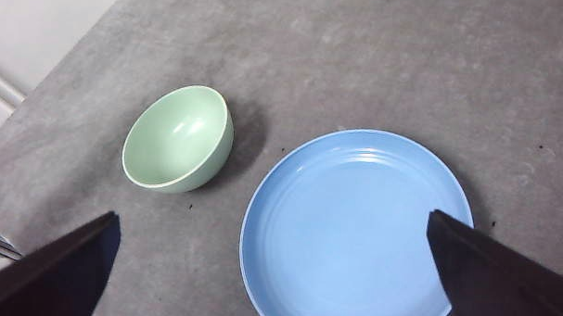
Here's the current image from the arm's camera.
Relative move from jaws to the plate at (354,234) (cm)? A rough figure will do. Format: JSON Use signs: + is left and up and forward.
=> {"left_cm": -7, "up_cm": -15, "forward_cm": 21}
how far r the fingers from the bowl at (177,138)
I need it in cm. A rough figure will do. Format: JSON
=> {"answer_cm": 43}
